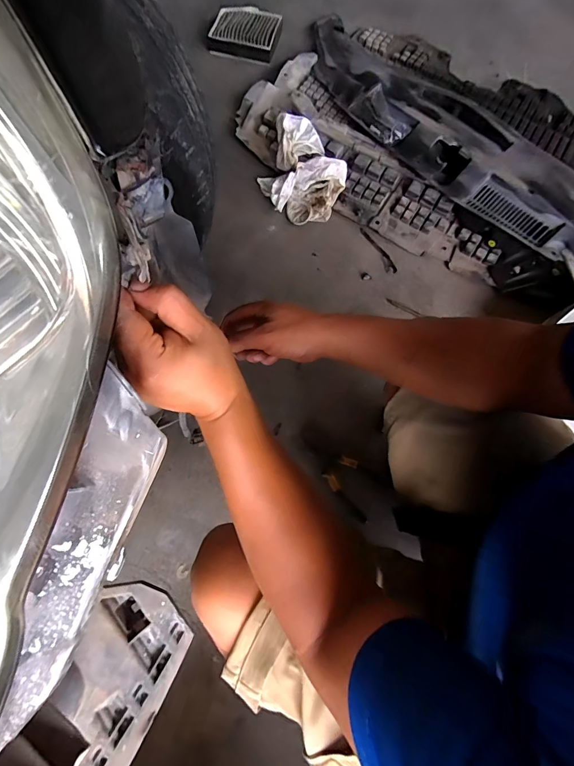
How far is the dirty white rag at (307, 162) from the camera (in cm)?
91.9
